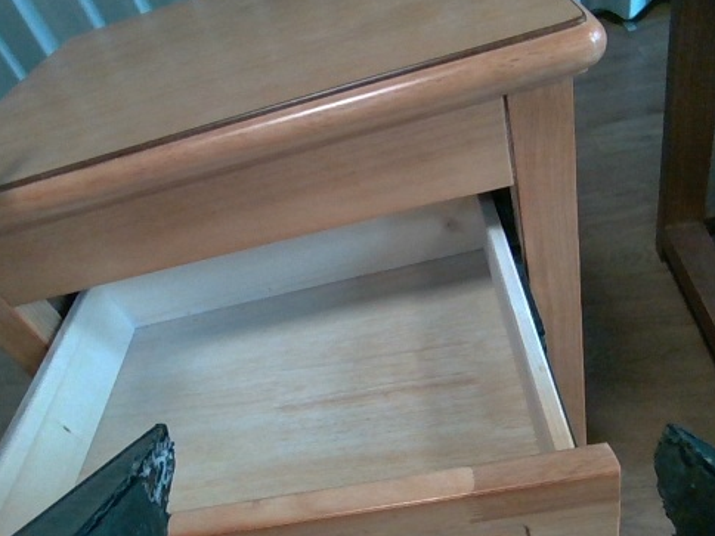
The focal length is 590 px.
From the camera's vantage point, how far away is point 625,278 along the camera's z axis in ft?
2.712

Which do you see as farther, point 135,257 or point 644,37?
point 644,37

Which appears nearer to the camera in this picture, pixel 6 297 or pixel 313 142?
pixel 313 142

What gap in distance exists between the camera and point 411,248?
501 millimetres

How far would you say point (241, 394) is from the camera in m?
0.452

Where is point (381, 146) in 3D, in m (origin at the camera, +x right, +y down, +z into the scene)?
(0.014, -0.071, 0.354)

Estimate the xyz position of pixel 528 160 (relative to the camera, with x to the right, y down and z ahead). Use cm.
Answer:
(10.4, -6.5, 36.2)

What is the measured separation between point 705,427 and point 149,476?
698 millimetres

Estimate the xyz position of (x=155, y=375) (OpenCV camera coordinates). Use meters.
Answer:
(-0.172, 0.092, 0.495)

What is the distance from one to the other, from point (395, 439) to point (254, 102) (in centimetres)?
23.0

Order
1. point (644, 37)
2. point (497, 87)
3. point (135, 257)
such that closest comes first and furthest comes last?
1. point (497, 87)
2. point (135, 257)
3. point (644, 37)

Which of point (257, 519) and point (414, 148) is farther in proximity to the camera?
point (414, 148)

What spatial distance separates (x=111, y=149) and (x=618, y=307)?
2.206 ft

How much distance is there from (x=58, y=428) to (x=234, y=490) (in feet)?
0.478

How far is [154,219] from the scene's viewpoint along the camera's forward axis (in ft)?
1.264

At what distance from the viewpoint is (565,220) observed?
1.284 ft

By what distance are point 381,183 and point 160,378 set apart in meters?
0.262

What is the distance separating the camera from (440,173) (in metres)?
0.367

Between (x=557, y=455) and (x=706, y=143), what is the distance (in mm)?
640

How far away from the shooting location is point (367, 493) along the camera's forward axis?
24.2 centimetres

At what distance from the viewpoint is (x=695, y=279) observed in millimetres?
724

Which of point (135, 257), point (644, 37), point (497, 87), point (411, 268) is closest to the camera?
point (497, 87)

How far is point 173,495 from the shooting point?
397mm
